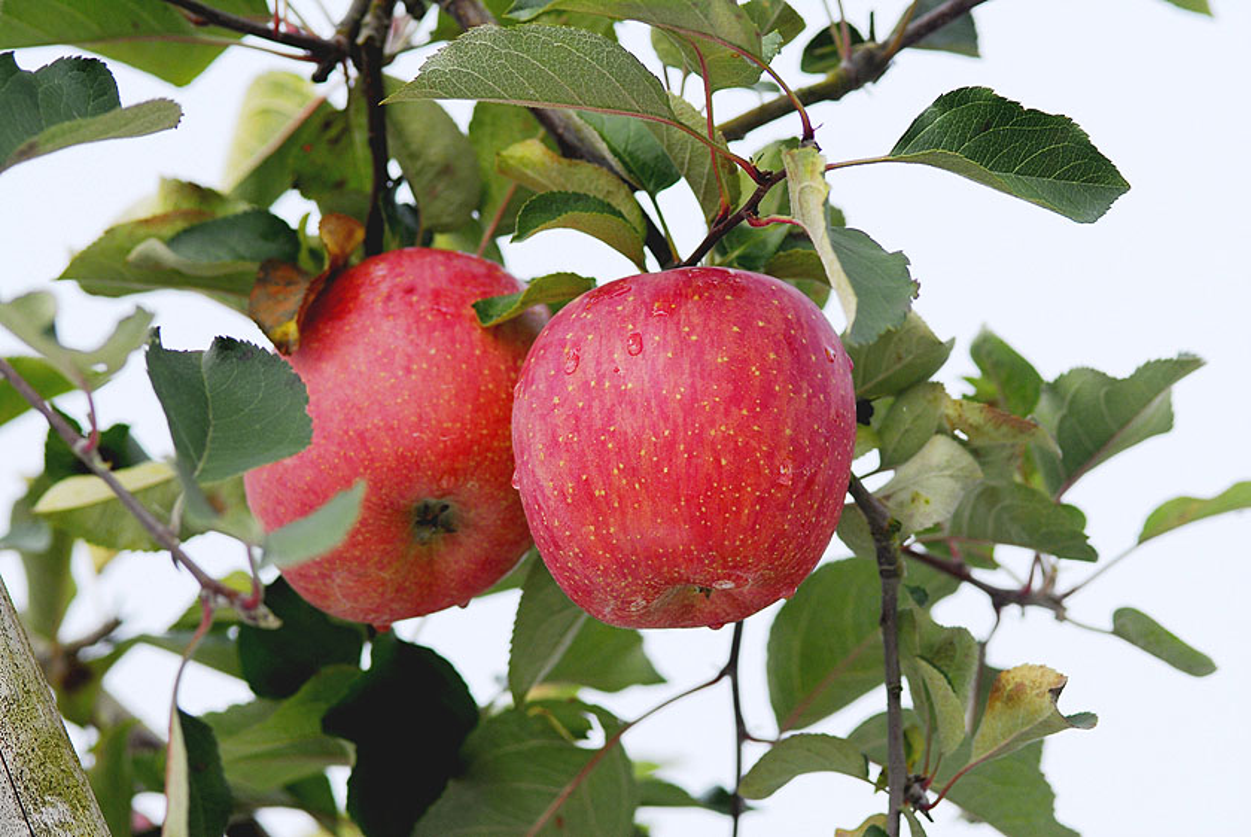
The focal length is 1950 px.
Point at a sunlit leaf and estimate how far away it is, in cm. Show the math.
Position in the image: (1013, 154)
Edge pixels: (915, 121), (1126, 189)
Span in the image = √((1126 − 915)² + (189 − 121)²) = 222 px
Real span ≈ 4.7 cm
Distance = focal length × real span ÷ span in the image = 1950 × 4.7 ÷ 222 = 41.3 cm
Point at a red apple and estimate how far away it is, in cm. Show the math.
Position in the image: (405, 437)
Edge pixels: (387, 624), (423, 249)
Span in the image = √((423 − 387)² + (624 − 249)²) = 377 px
Real span ≈ 9.6 cm
Distance = focal length × real span ÷ span in the image = 1950 × 9.6 ÷ 377 = 49.7 cm
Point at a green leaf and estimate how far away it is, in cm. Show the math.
Position in the image: (541, 73)
Edge pixels: (425, 64), (663, 88)
Span in the image = √((663 − 425)² + (88 − 64)²) = 239 px
Real span ≈ 4.9 cm
Distance = focal length × real span ÷ span in the image = 1950 × 4.9 ÷ 239 = 40.0 cm
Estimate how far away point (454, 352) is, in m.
0.495
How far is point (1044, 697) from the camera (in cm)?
46.2
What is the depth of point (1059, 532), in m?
0.540
